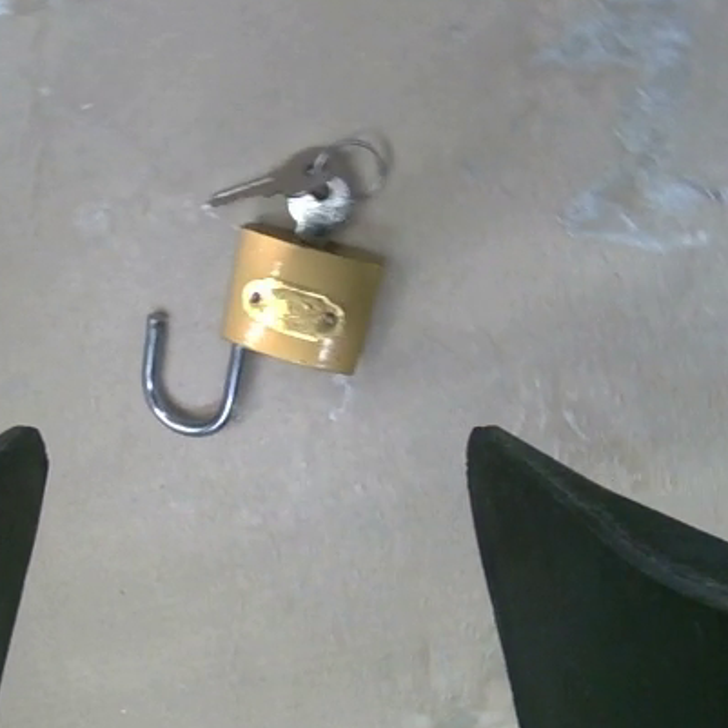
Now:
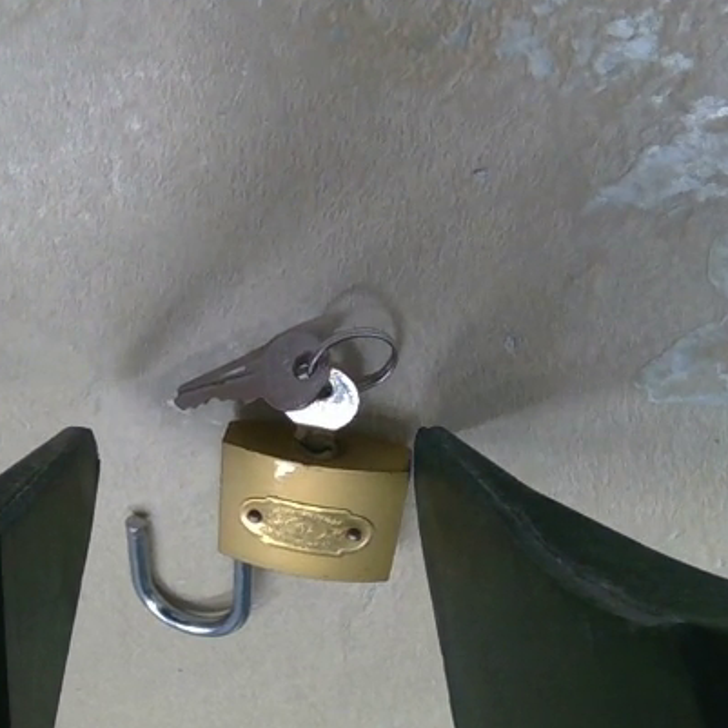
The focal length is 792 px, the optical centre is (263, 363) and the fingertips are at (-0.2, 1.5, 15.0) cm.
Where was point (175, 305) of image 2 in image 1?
[224, 120]
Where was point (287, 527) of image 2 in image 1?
[280, 307]
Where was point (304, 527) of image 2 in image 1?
[292, 308]
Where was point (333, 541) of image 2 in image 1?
[314, 325]
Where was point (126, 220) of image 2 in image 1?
[201, 47]
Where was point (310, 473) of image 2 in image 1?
[304, 256]
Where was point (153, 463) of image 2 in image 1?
[179, 264]
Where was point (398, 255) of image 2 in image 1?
[393, 91]
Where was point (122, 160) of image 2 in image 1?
out of view
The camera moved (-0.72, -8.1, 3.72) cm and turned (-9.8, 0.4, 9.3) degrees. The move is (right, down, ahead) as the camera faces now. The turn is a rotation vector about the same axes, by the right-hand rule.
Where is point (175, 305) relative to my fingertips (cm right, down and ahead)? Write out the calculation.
Match in image 1: (224, 120)
Lens distortion: small
Without the rotation = (224, 120) rotated by (9.8, -0.4, -9.3) degrees = (162, -27)
Shift in y = -27 - 305 = -332 px
Pixels from centre = -27 - 363 = -390 px
Depth = (focal length * move down - pixels from centre * move ahead) / shift = (792 * (-8.1) - (-390) * 3.72) / (-332) = (-6415.2 - (-1450.8)) / (-332) = -4964.4 / (-332) = 15.0 cm
Right of the camera = (x - centre x) * depth / focal length = (175 - 263) * 15.0 / 792 = -1.7 cm
Down from the camera = (y - centre y) * depth / focal length = (305 - 363) * 15.0 / 792 = -1.1 cm
Offset = (right, down, depth) - fingertips = (-1.7, -1.1, 15.0) - (-0.2, 1.5, 15.0) = (-1.5, -2.6, 0.0) cm
If I closed now, would that point be between the fingertips? no
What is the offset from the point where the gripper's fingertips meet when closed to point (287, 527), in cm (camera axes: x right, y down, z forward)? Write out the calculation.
Match in image 1: (280, 307)
Lens distortion: small
Without the rotation = (280, 307) rotated by (9.8, -0.4, -9.3) degrees = (254, 167)
Shift in y = 167 - 527 = -360 px
Pixels from centre = 167 - 363 = -196 px
Depth = (focal length * move down - pixels from centre * move ahead) / shift = (792 * (-8.1) - (-196) * 3.72) / (-360) = (-6415.2 - (-729.12)) / (-360) = -5686.08 / (-360) = 15.8 cm
Right of the camera = (x - centre x) * depth / focal length = (287 - 263) * 15.8 / 792 = 0.5 cm
Down from the camera = (y - centre y) * depth / focal length = (527 - 363) * 15.8 / 792 = 3.3 cm
Offset = (right, down, depth) - fingertips = (0.5, 3.3, 15.8) - (-0.2, 1.5, 15.0) = (0.7, 1.8, 0.8) cm
If I closed now, would that point be between the fingertips? maybe
